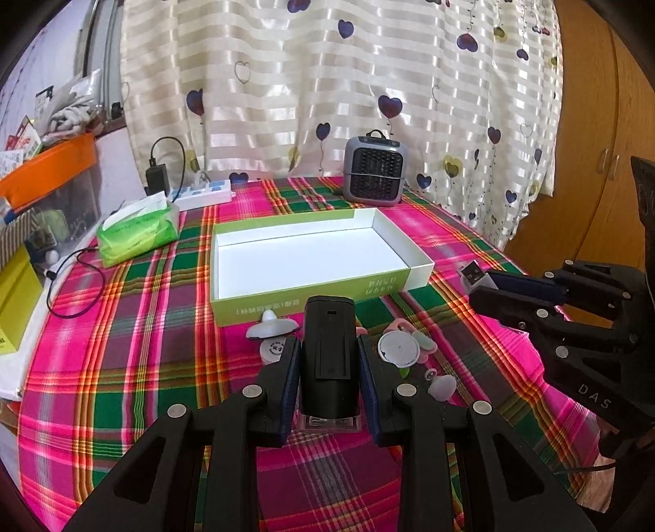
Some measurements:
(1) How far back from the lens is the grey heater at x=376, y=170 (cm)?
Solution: About 42.7 cm from the camera.
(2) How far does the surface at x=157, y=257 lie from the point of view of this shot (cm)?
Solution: The depth is 29.9 cm.
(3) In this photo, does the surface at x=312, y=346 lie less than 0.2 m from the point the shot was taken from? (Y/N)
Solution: Y
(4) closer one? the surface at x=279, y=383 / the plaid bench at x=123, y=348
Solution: Should be the surface at x=279, y=383.
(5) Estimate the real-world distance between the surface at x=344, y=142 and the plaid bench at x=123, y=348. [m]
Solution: 0.599 m or so.
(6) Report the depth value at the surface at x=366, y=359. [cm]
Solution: Depth: 9.8 cm.
